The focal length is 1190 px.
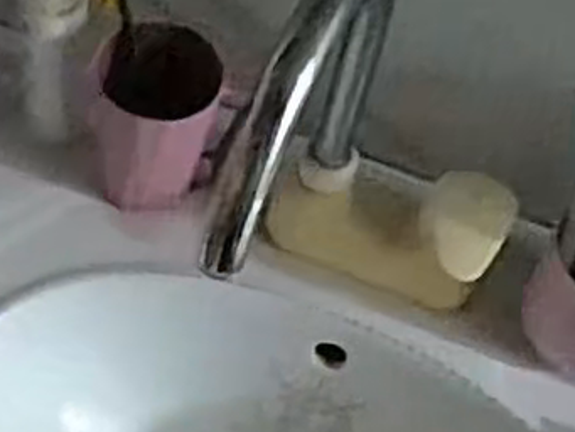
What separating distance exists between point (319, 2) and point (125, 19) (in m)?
0.240

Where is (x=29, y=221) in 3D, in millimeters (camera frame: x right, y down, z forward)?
(-164, 4, 747)

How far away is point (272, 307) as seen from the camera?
78.3 cm

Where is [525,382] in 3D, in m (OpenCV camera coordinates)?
(0.143, 0.101, 0.742)

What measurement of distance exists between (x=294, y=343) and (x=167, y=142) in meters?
0.179

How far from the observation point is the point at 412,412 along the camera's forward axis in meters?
0.765

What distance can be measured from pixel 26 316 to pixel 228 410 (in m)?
0.159

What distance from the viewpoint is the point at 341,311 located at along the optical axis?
775mm

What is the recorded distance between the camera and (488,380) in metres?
0.748

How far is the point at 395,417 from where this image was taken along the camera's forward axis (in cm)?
76.9

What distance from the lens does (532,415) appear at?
2.436 feet

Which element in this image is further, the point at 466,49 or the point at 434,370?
the point at 434,370

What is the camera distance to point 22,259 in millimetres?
736

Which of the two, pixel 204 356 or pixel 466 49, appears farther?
pixel 204 356

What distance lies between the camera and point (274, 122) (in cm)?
48.0

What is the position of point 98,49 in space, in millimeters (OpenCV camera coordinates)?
(-112, -99, 702)

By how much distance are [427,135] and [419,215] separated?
0.051 meters

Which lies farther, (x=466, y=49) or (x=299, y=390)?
(x=299, y=390)

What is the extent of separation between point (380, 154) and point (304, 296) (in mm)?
111

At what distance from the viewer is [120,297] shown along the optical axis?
0.745 metres

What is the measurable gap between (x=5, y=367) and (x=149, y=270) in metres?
0.112
